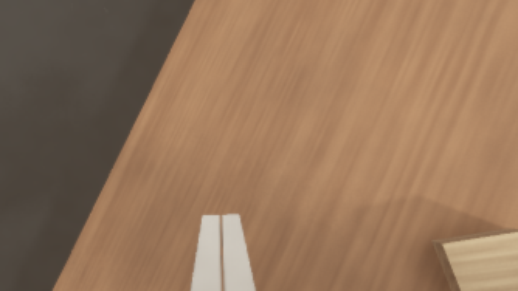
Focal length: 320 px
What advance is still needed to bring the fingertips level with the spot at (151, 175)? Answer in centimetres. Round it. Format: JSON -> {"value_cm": 11}
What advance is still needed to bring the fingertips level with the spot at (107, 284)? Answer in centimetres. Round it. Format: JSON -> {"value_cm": 8}
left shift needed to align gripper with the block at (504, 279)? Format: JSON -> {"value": false}
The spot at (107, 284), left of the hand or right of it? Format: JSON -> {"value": "left"}
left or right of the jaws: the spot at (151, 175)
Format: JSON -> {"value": "left"}
